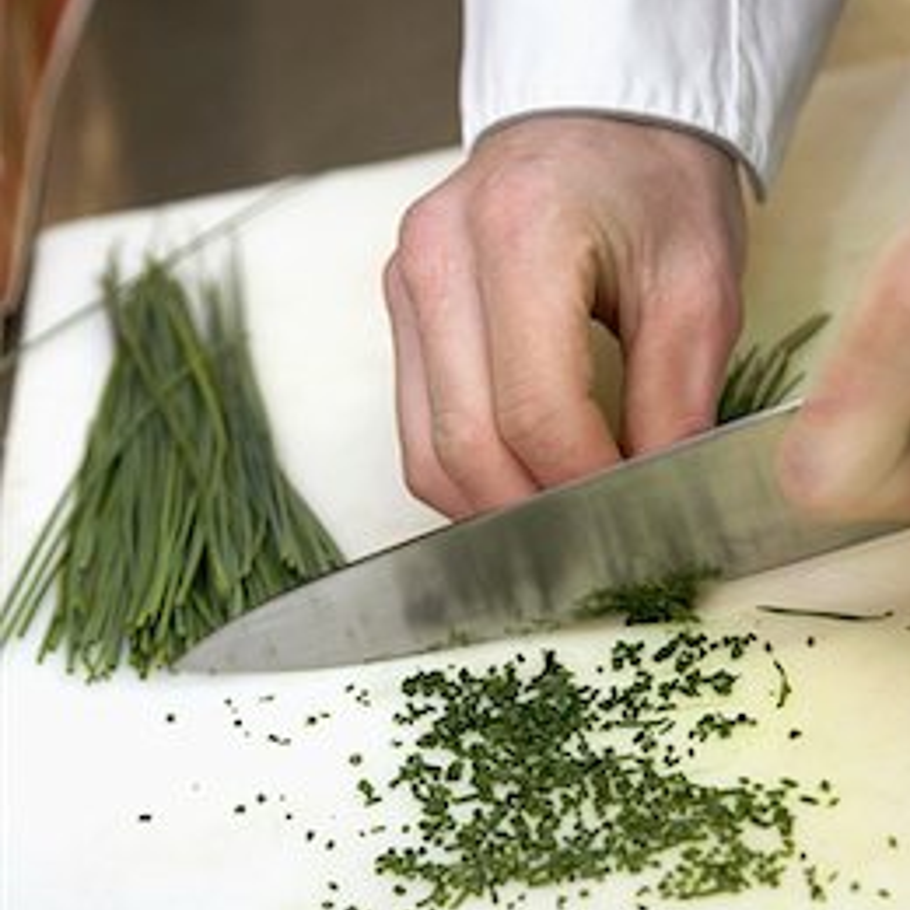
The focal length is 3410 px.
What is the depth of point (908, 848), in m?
0.864
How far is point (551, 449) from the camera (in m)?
0.929
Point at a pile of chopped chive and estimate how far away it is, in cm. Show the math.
Pixel: (586, 778)
Edges: (358, 785), (827, 789)
Size in pixels = sqrt((827 - 358)**2 + (789 - 785)**2) = 469 px
Real size ~ 12.3 cm
Distance = focal length * real size / size in pixels = 3410 * 12.3 / 469 = 89.4 cm
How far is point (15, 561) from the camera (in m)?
1.025
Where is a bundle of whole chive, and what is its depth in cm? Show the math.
Pixel: (764, 372)
Edges: (719, 421), (827, 316)
Size in pixels = sqrt((827 - 719)**2 + (421 - 316)**2) = 151 px
Real size ~ 4.4 cm
Distance = focal length * real size / size in pixels = 3410 * 4.4 / 151 = 99.4 cm
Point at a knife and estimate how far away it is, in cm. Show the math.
Pixel: (544, 558)
Edges: (180, 663), (894, 530)
Size in pixels = sqrt((894 - 180)**2 + (663 - 530)**2) = 726 px
Real size ~ 19.7 cm
Distance = focal length * real size / size in pixels = 3410 * 19.7 / 726 = 92.5 cm
